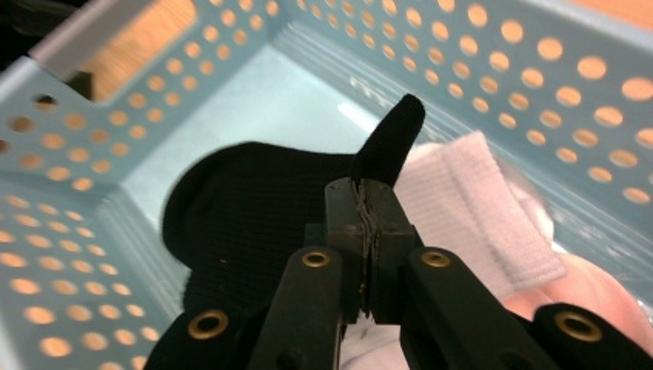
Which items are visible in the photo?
A perforated basket, several fabric items and a gripper

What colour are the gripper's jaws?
Black

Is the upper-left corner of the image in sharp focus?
No, it is blurred

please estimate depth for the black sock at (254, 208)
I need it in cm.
17.5 cm

